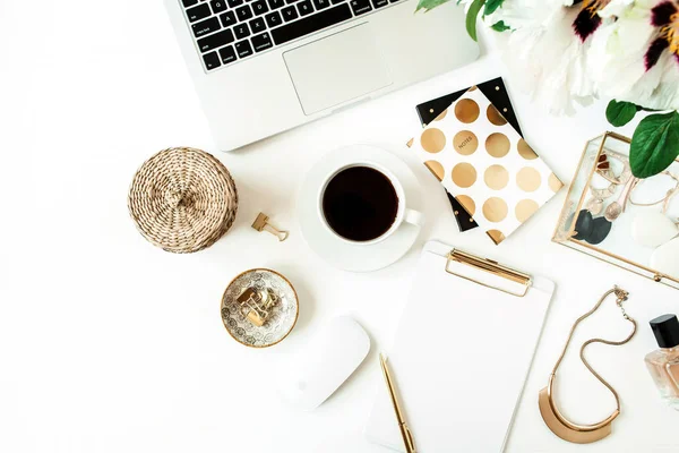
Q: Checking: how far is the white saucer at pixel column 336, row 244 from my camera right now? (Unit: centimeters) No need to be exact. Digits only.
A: 87
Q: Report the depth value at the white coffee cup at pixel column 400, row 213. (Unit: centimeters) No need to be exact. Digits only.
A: 83
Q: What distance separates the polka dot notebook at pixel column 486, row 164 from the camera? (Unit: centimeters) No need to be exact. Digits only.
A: 88
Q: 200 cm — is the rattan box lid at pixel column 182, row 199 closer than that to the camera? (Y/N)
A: Y
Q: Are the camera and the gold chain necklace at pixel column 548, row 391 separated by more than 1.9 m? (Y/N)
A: N
